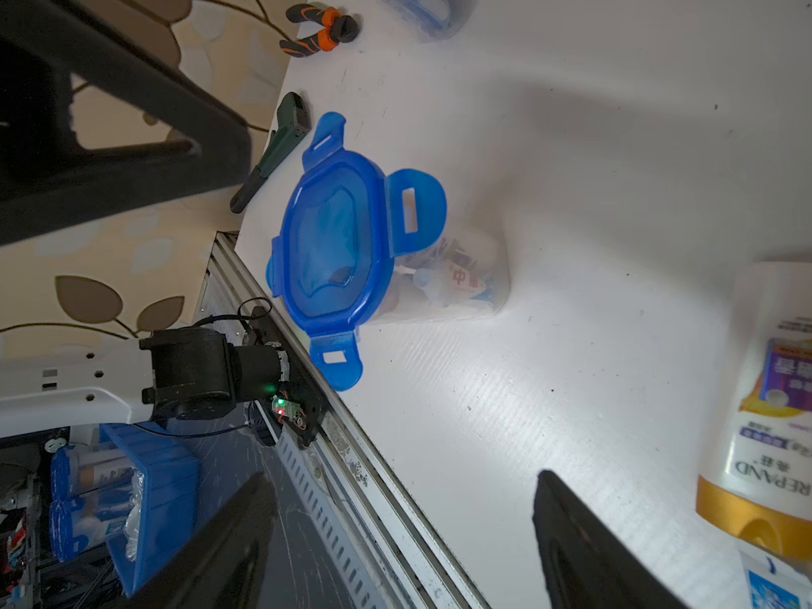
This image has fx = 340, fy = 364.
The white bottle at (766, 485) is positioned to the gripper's right.
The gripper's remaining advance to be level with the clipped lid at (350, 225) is 91 mm.
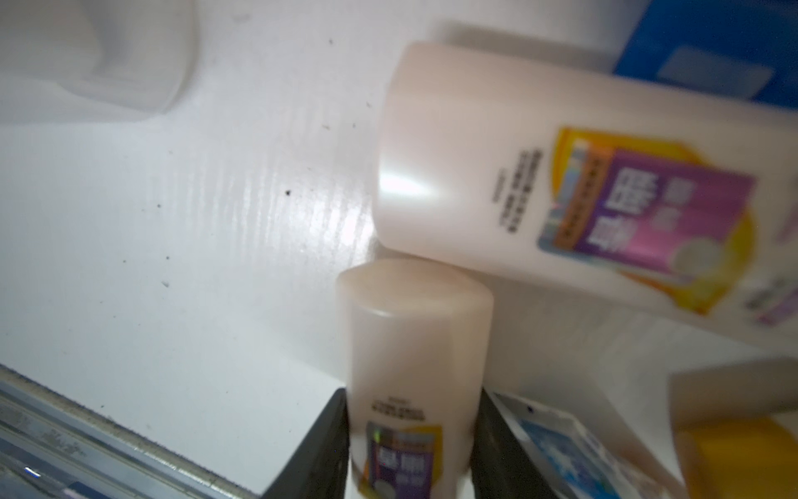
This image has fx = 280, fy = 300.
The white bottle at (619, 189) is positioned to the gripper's right.
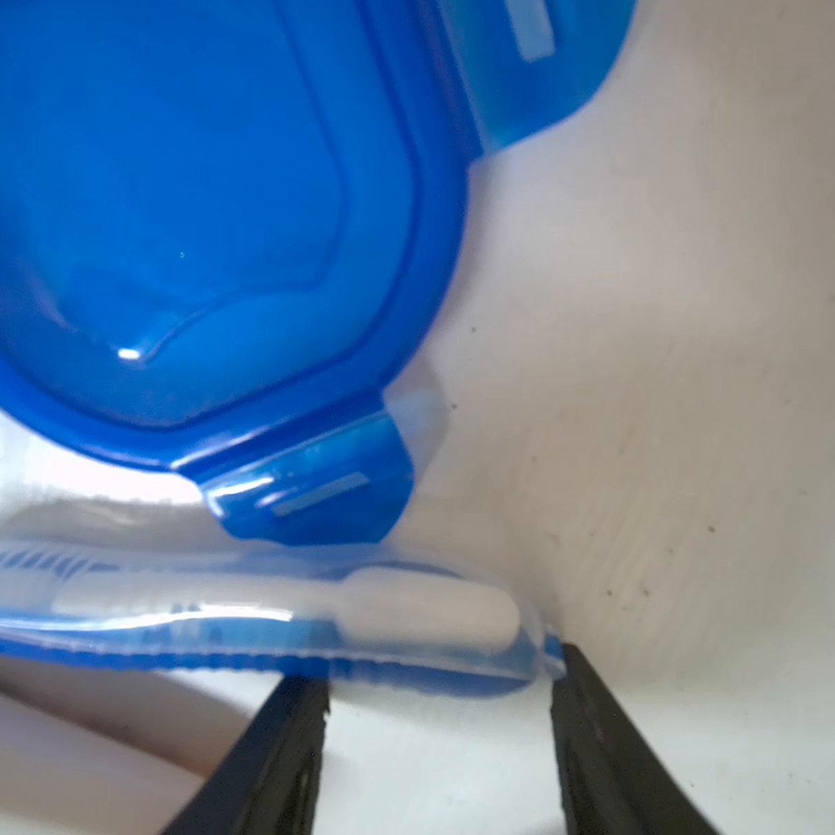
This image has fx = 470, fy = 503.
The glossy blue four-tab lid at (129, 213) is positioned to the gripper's left.
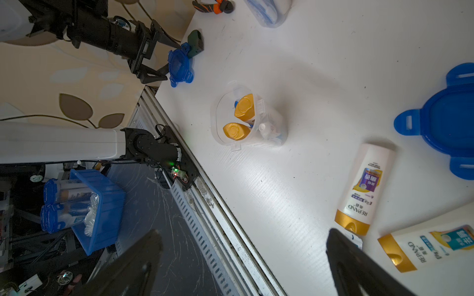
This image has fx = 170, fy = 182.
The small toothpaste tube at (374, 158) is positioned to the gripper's right.
